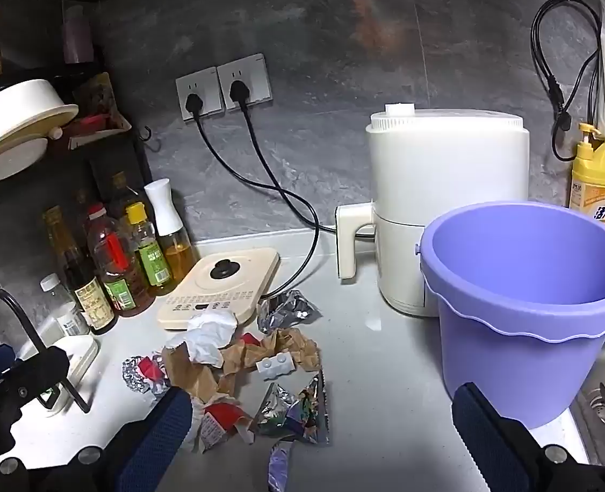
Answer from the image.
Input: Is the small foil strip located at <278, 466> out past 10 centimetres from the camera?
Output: yes
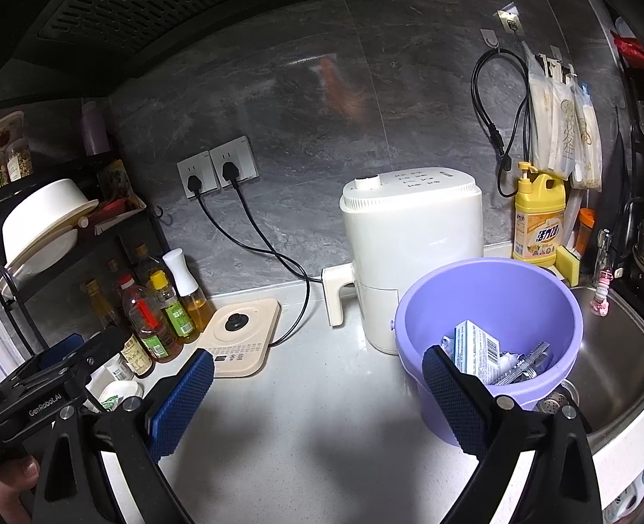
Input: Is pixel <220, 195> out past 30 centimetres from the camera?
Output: yes
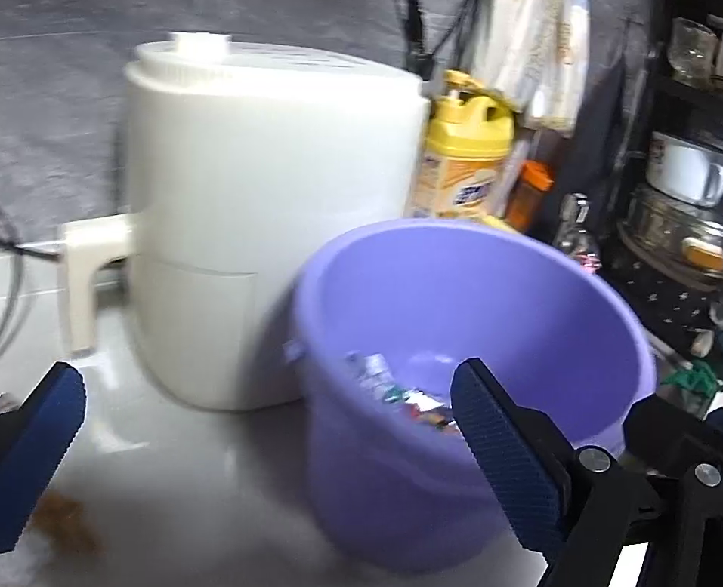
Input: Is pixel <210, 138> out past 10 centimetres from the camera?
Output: yes
